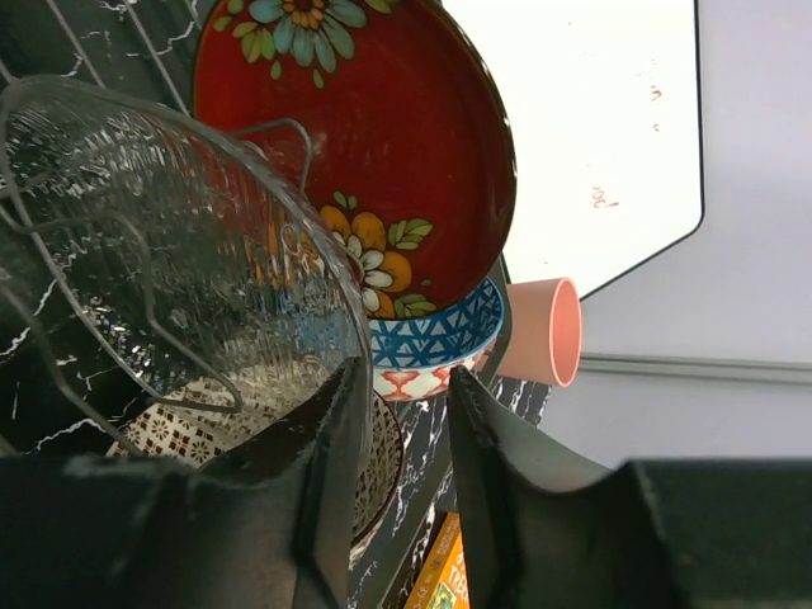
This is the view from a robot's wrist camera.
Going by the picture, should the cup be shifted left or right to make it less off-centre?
left
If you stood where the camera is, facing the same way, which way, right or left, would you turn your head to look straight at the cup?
right
